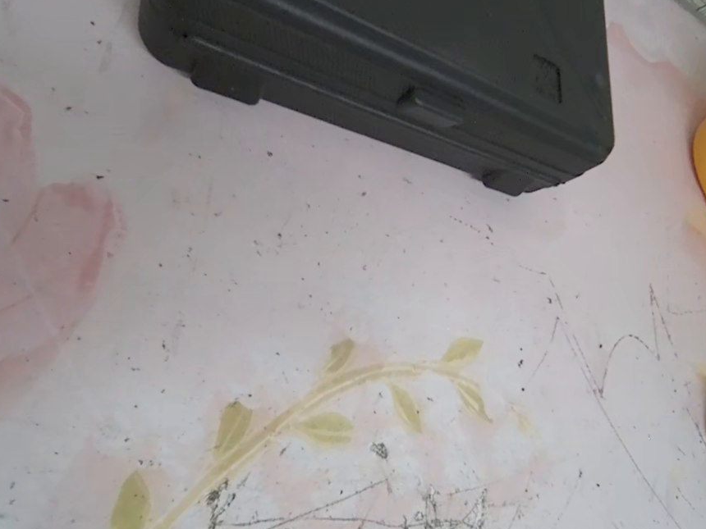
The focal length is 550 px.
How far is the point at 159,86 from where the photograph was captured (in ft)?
0.760

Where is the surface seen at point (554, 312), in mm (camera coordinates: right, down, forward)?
(121, 28, 330)

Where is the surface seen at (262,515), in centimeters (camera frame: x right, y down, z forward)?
(-3.6, 9.3, 21.5)

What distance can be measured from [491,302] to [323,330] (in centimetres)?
10.7

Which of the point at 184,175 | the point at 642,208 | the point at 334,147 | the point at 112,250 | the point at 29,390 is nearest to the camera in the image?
the point at 29,390

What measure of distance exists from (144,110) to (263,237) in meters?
0.067

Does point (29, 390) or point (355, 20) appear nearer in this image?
point (29, 390)

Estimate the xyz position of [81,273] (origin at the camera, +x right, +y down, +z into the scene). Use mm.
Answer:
(-98, 4, 201)

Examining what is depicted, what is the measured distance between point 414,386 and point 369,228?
7.6cm

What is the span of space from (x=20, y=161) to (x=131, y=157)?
38mm

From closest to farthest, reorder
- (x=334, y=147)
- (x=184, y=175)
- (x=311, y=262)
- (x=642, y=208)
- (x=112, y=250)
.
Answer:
(x=112, y=250), (x=184, y=175), (x=311, y=262), (x=334, y=147), (x=642, y=208)

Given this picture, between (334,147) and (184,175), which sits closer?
(184,175)

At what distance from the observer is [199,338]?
0.713 ft

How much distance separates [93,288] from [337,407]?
0.109 m

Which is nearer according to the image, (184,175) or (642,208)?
(184,175)

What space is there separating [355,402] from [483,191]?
0.467 ft

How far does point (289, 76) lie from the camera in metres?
0.225

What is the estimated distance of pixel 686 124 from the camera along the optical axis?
0.468 meters

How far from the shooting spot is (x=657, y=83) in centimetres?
45.3

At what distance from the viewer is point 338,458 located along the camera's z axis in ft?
0.780

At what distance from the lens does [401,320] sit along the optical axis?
0.271 meters

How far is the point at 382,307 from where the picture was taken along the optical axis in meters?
0.266

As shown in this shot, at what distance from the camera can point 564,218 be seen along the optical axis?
1.159 feet
